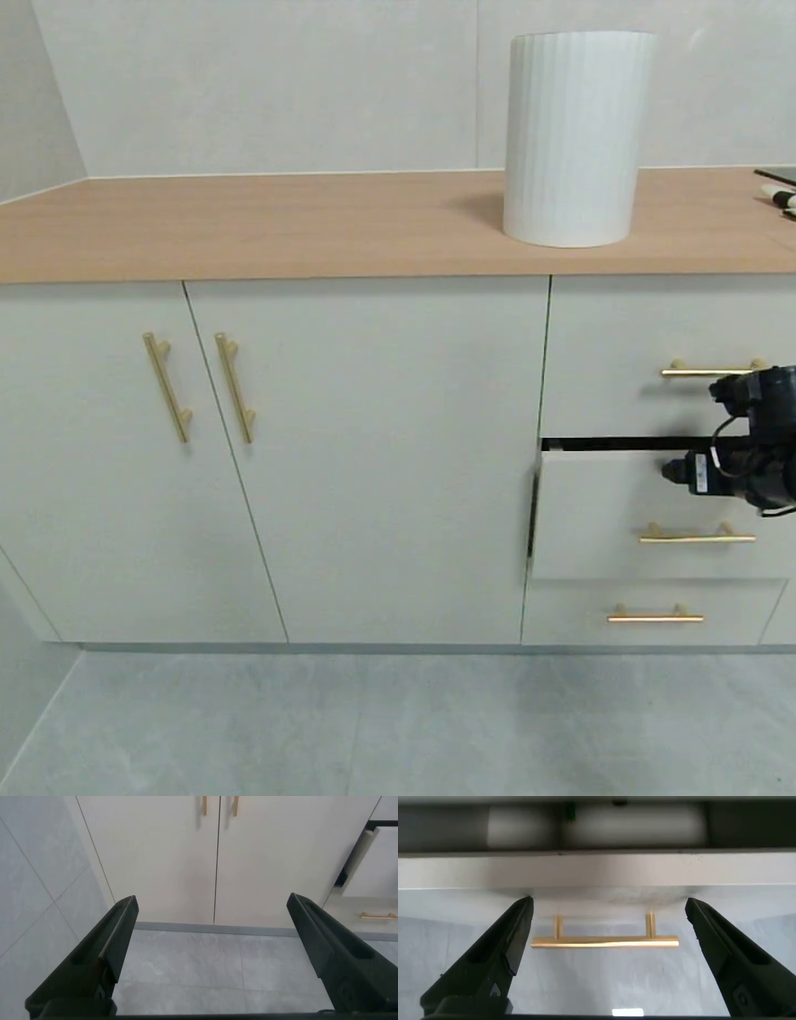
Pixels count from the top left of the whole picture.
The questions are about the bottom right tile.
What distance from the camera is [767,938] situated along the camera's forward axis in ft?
2.192

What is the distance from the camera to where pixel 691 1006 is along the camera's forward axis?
619 mm

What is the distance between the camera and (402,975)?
670 mm

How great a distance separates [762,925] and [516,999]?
0.837 meters

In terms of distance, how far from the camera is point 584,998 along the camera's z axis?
620 mm

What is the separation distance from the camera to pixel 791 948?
656mm

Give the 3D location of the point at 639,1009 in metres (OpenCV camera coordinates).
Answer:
(0.136, 0.316, 0.626)

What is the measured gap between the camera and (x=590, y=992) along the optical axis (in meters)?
0.611

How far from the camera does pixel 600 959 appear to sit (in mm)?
581

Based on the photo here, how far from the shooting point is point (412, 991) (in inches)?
25.81

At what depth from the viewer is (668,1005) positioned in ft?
2.026

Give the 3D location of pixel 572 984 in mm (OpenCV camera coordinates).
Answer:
(-74, 241, 635)

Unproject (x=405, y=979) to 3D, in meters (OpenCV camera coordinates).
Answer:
(-0.633, 0.238, 0.665)

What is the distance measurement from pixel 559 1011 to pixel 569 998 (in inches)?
1.94
